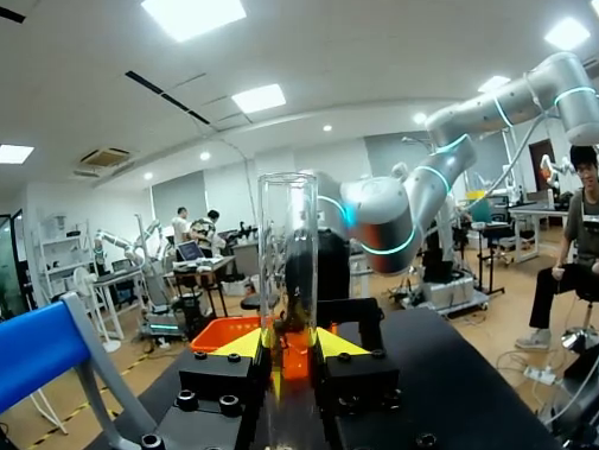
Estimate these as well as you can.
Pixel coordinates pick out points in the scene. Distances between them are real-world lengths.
Question: Distance, pixel (383, 118) to pixel (167, 202)? Answer in a sentence.
Answer: As the crow flies, pixel (383, 118) to pixel (167, 202) is 496 centimeters.

Question: Compare the depth of pixel (201, 179) and pixel (375, 312). Which is farther? Answer in a sentence.
Answer: Between pixel (375, 312) and pixel (201, 179), the one that lies farther from the camera is pixel (201, 179).

Question: How far away does pixel (489, 179) sit from the point where this was shot? Answer in a sentence.
Answer: Pixel (489, 179) lies at roughly 442 centimeters from the camera.

Question: Which one is closer to the lens, pixel (167, 202) or pixel (106, 220), in this image? Answer in a sentence.
Answer: For pixel (167, 202) versus pixel (106, 220), closer to the camera is pixel (106, 220).

Question: Can you tell how far pixel (365, 130) is from the camera? Answer in a sentence.
Answer: The distance between the lens and pixel (365, 130) is 470 centimeters.

Question: Give the depth of pixel (383, 118) relative to the camera. Answer in a sentence.
Answer: Along the camera's viewing axis, pixel (383, 118) is 409 centimeters out.

Question: Using depth, how far is pixel (365, 130) from pixel (201, 179)? Answer in a sentence.
Answer: Pixel (201, 179) lies at a distance from pixel (365, 130) of about 368 centimeters.

Question: Please compute the straight-line distance between pixel (375, 312) and pixel (489, 179). Answer in a sentence.
Answer: Pixel (375, 312) and pixel (489, 179) are 602 centimeters apart.

